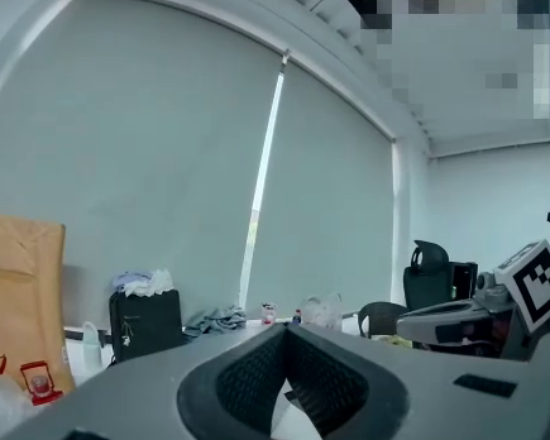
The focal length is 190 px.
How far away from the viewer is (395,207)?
208.1cm

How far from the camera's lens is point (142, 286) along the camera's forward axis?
725 millimetres

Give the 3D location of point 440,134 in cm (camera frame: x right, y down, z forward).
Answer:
(248.9, -134.3, 222.9)

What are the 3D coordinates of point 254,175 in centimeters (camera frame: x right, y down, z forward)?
(-12.8, -28.5, 119.5)

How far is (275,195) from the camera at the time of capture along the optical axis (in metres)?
1.259

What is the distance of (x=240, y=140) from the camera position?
1144 millimetres

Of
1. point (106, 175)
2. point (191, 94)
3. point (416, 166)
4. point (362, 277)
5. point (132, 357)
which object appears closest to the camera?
point (132, 357)

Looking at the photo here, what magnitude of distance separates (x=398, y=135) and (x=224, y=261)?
2591 millimetres

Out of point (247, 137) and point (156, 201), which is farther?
point (247, 137)

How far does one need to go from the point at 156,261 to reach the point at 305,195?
41.15 inches

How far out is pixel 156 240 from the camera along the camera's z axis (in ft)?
2.863

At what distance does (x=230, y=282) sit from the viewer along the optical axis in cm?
109.2

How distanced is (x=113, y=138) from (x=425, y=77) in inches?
107.33

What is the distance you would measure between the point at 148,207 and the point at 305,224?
99.7 centimetres

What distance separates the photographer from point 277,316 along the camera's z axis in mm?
1223

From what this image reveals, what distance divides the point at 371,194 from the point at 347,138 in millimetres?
613

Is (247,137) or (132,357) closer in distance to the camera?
(132,357)

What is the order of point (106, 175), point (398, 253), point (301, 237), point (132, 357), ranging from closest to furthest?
point (132, 357) → point (106, 175) → point (301, 237) → point (398, 253)

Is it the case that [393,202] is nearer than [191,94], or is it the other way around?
[191,94]

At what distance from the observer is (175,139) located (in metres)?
0.933

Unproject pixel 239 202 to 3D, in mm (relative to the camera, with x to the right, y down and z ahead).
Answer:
(-212, -104, 1137)

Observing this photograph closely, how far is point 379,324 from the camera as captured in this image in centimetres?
119.4

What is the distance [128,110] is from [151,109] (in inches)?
4.73
